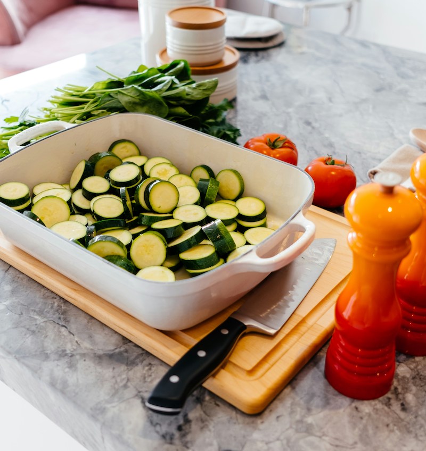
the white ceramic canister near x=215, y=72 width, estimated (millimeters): 124
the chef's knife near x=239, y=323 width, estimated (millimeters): 40
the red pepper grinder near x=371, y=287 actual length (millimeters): 207
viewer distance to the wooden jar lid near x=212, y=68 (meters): 1.190
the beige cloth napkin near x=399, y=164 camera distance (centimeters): 104.9
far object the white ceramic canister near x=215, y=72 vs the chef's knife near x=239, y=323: white ceramic canister
